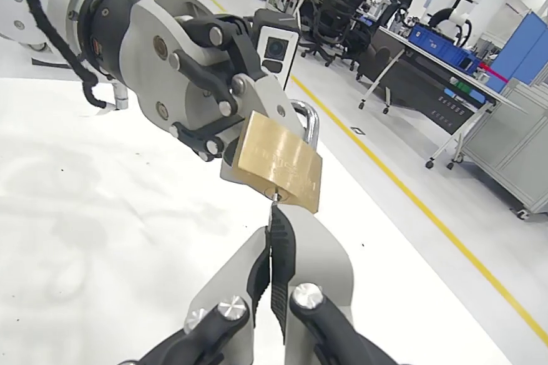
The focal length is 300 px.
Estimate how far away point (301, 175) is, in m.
0.145
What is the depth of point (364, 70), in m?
3.903
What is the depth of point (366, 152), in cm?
250.3
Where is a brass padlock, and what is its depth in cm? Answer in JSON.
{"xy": [273, 159], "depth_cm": 13.9}
